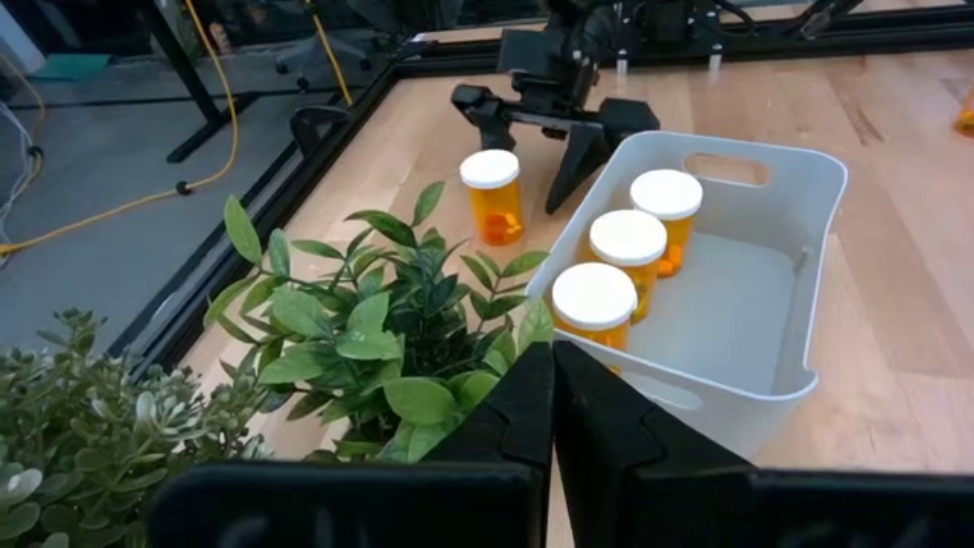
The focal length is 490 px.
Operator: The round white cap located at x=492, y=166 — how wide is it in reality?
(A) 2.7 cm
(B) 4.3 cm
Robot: B
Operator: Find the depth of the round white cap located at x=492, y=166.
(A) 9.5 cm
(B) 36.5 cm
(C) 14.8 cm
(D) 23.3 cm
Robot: B
